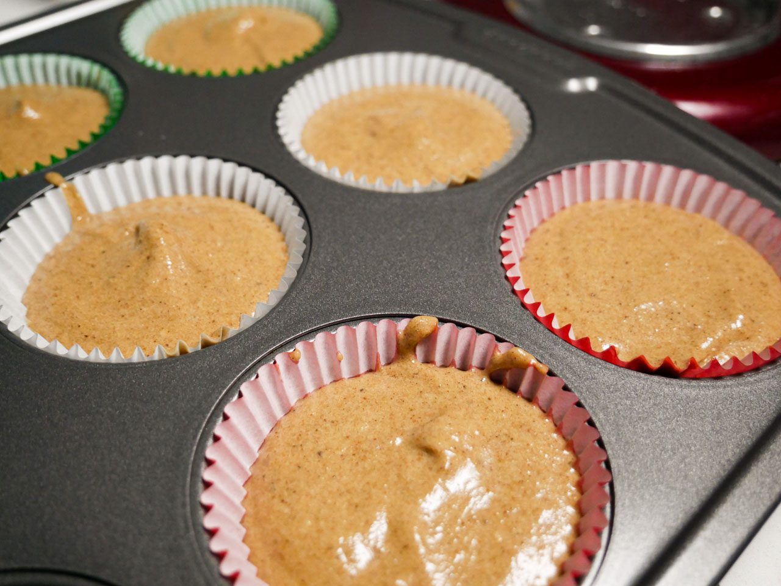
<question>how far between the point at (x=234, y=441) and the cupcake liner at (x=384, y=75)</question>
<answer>approximately 13.3 cm</answer>
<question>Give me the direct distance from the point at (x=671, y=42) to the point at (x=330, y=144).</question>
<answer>approximately 10.5 cm</answer>
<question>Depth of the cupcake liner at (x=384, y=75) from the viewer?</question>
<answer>approximately 27.9 cm</answer>
